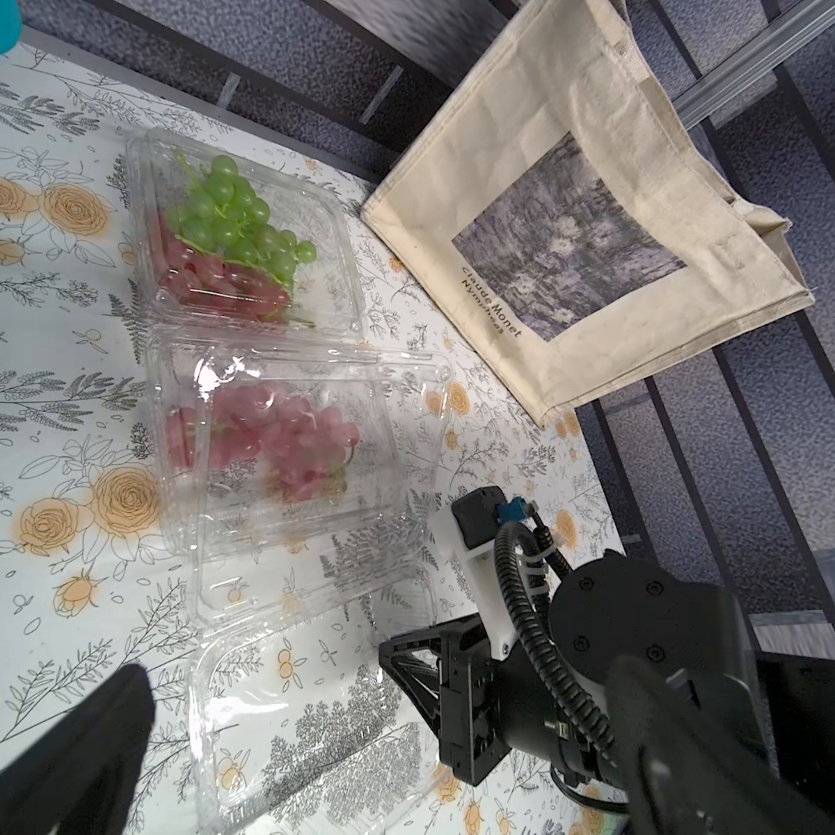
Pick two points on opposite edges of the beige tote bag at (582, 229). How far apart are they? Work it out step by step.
Physical size ~ 34.5 cm
Edges: (463, 82), (686, 358)
Size in pixels = sqrt((686 - 463)**2 + (358 - 82)**2) = 355 px
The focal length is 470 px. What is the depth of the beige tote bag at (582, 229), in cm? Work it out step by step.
Distance from the camera = focal length * physical size / size in pixels = 470 * 34.5 / 355 = 45.7 cm
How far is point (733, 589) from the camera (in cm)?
63.3
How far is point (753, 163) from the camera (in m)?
0.608
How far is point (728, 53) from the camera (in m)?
0.601
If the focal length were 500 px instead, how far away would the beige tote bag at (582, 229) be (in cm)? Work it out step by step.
Distance from the camera = focal length * physical size / size in pixels = 500 * 34.5 / 355 = 48.6 cm
